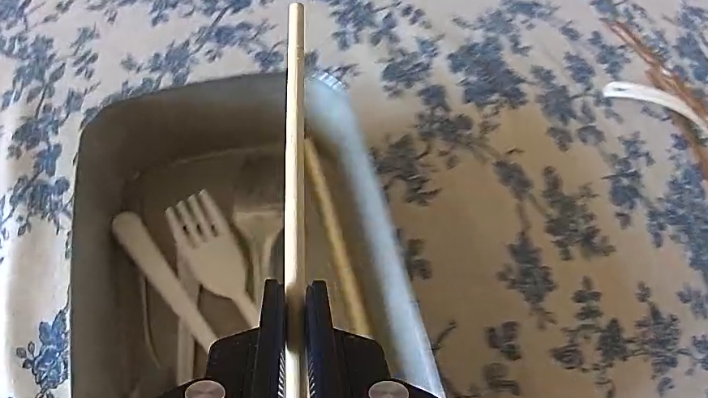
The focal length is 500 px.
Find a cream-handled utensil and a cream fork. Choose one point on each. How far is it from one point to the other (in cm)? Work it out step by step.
Cream-handled utensil: pixel (127, 226), depth: about 22.8 cm
Cream fork: pixel (199, 229), depth: about 22.1 cm
Gap in the image plane: about 3.7 cm
Depth gap = 22.8 - 22.1 = 0.7 cm
Total distance = sqrt(gap in the image plane^2 + depth gap^2) = sqrt(3.7^2 + 0.7^2) = 3.8 cm
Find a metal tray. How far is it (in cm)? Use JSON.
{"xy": [155, 149], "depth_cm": 24.9}
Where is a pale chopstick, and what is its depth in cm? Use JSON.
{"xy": [294, 120], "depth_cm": 15.4}
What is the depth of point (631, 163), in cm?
26.1
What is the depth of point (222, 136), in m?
0.254
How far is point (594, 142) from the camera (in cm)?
27.0
